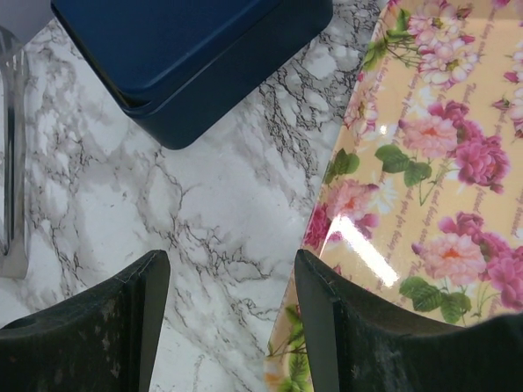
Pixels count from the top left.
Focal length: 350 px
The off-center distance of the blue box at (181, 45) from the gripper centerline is 4 centimetres left.
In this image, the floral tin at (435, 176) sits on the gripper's right.
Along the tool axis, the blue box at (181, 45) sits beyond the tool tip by 15 centimetres.
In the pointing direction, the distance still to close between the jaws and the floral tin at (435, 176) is 8 centimetres.
